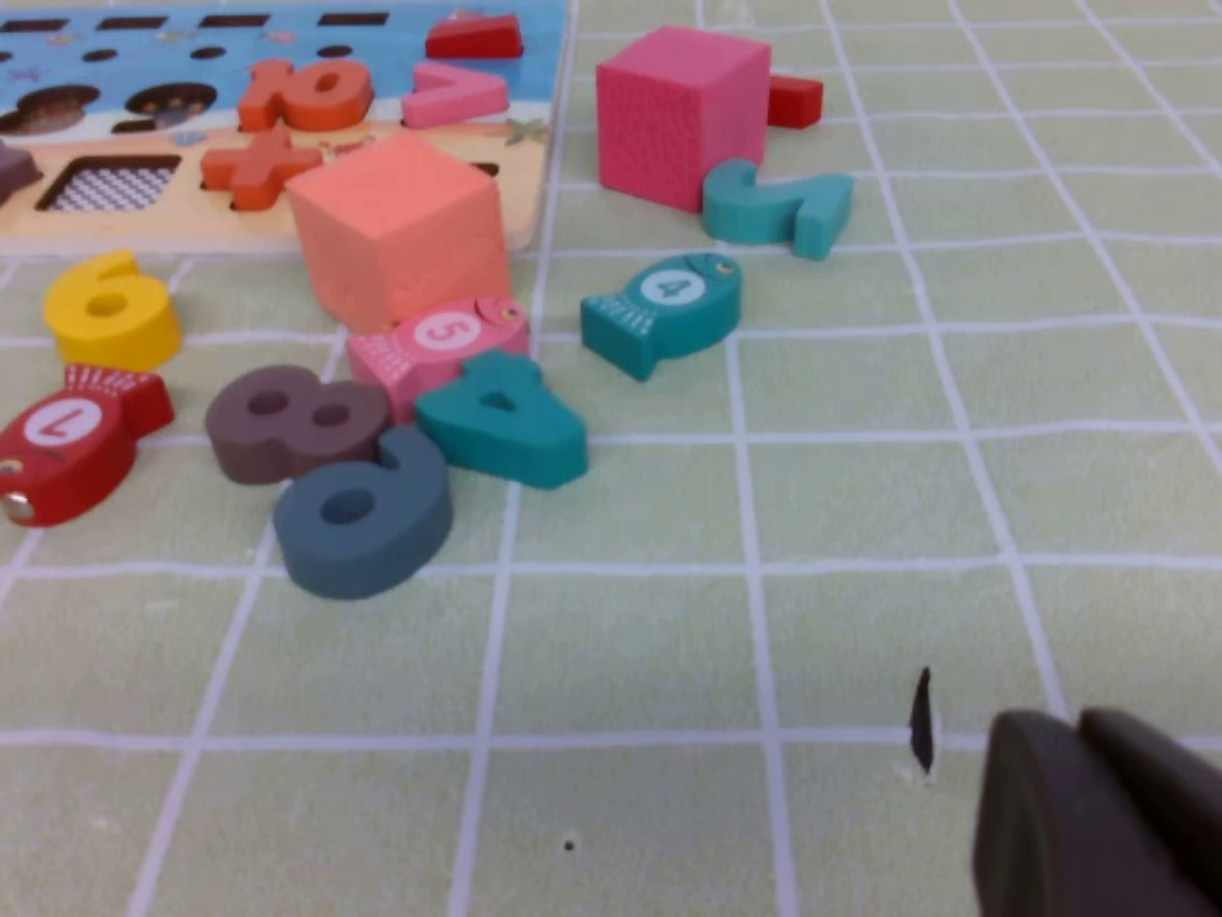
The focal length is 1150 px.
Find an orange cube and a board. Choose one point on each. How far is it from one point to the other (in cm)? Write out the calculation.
Orange cube: pixel (401, 234), depth ≈ 26.0 cm
Board: pixel (117, 94), depth ≈ 40.0 cm
Difference in the image plane ≈ 14.3 cm
Depth difference = 40.0 − 26.0 = 14.0 cm
Total distance = √(difference in the image plane² + depth difference²) = √(14.3² + 14.0²) = 20.0 cm
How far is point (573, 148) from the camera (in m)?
0.37
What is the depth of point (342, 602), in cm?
22.4
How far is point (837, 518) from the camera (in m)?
0.24
